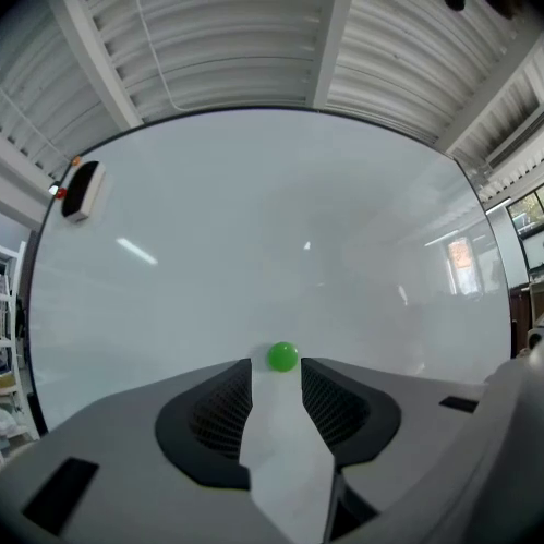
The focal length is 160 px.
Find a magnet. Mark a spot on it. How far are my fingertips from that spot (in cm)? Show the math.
Where the fingertips would meet: at (290, 352), depth: about 11.0 cm
Magnet: at (281, 357), depth: about 15.9 cm
Ahead = object depth - fingertip depth = 15.9 - 11.0 = 4.9 cm
Right of the fingertips: about -0.6 cm
Down from the fingertips: about 2.9 cm
Straight-line distance = sqrt(ahead^2 + right^2 + down^2) = sqrt(4.9^2 + (-0.6)^2 + 2.9^2) = 5.7 cm
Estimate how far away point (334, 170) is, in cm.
23.1
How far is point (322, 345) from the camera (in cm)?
17.3
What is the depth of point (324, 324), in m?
0.18
